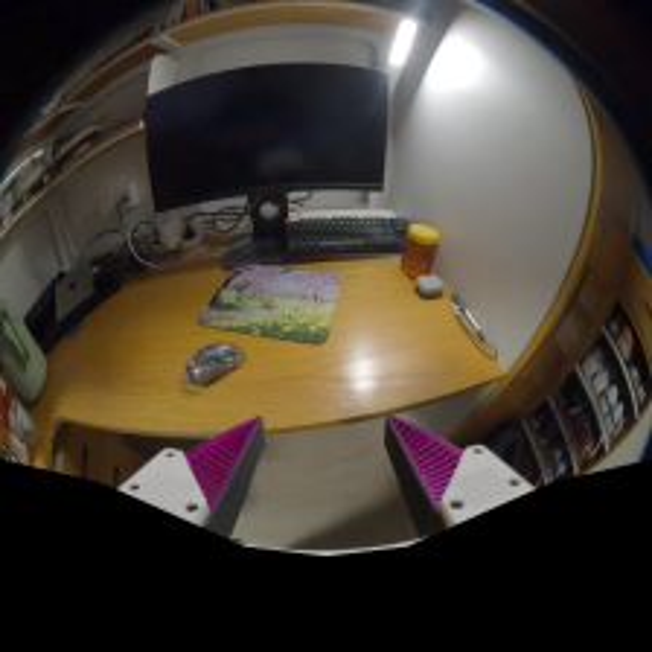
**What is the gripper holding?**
Nothing, it's empty.

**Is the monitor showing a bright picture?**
No, its screen is dark.

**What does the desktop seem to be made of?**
Wood

**what's the real distance pixel (187, 432) to the grey mouse at pixel (213, 365)**
The distance from pixel (187, 432) to the grey mouse at pixel (213, 365) is 11.4 cm.

